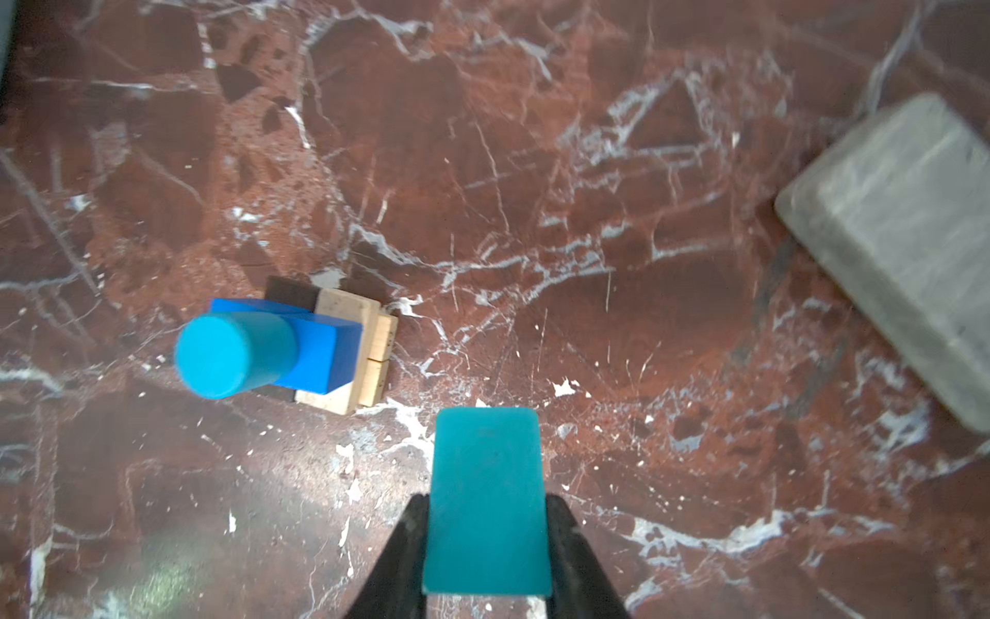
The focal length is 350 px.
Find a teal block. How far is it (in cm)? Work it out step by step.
Position in the image: (486, 534)
Edge pixels: (429, 500), (545, 502)
Size in the image = √((545 - 429)² + (502 - 500)²) = 116 px
Actual size ≈ 2.9 cm
Depth = focal length × actual size / size in the image = 350 × 2.9 / 116 = 8.8 cm
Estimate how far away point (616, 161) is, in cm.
20.4
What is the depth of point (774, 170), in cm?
19.9
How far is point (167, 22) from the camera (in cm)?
22.2
